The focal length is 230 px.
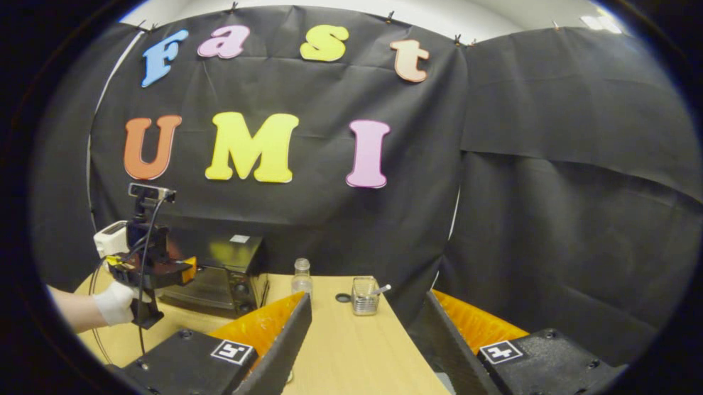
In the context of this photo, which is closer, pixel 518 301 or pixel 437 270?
pixel 518 301

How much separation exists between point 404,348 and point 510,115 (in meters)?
0.962

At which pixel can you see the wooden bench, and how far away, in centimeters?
(349,366), 37.0 centimeters

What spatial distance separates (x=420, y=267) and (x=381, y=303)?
1.319 feet

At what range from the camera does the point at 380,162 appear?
89.0cm

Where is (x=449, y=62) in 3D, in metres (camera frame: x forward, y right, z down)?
(0.927, 0.507, -0.833)

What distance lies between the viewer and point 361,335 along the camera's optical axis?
0.487 metres

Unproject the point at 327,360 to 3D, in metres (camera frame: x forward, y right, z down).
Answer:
(0.384, -0.063, 0.416)

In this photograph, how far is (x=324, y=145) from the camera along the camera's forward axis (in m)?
0.857

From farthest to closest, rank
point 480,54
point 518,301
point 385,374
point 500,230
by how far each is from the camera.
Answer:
point 480,54 > point 500,230 > point 518,301 > point 385,374

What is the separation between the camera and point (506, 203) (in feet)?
2.208

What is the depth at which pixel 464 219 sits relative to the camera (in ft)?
2.903

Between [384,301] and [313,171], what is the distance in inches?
22.92

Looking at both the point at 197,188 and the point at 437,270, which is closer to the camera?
the point at 197,188

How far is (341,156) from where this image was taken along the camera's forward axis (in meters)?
0.865

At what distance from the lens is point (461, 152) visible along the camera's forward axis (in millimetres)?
943

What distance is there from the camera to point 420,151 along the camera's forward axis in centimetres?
93.7

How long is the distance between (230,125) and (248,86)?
0.213m
